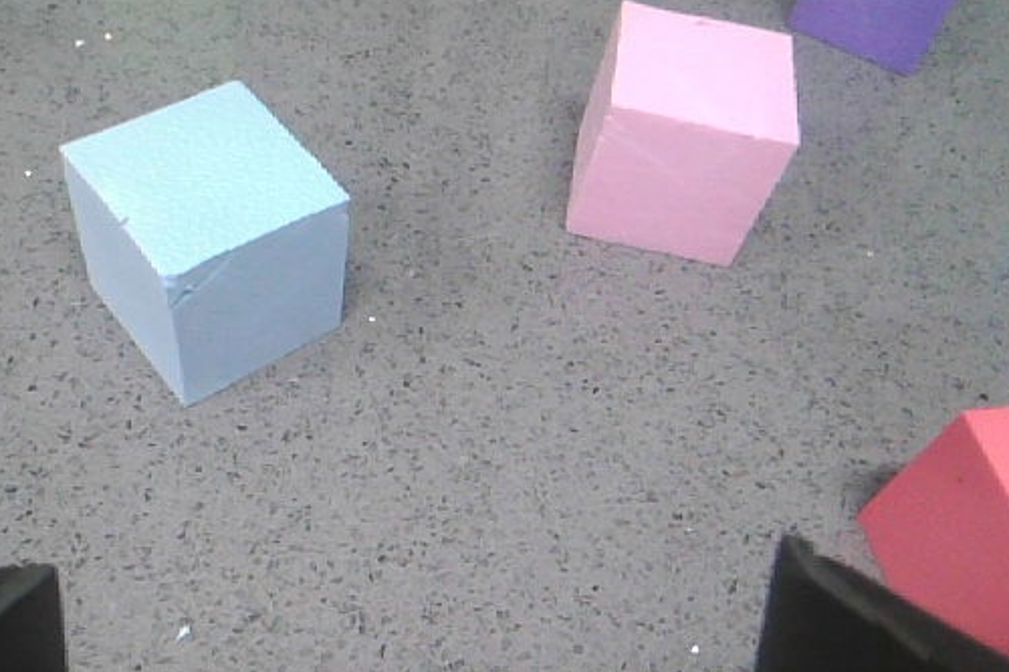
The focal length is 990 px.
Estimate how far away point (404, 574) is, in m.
0.284
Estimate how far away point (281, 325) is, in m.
0.308
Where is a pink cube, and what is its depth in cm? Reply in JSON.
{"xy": [689, 132], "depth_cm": 32.4}
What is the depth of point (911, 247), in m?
0.386
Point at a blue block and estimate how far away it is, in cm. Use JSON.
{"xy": [210, 218], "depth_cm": 27.1}
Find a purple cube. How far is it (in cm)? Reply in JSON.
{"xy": [878, 7], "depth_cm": 43.5}
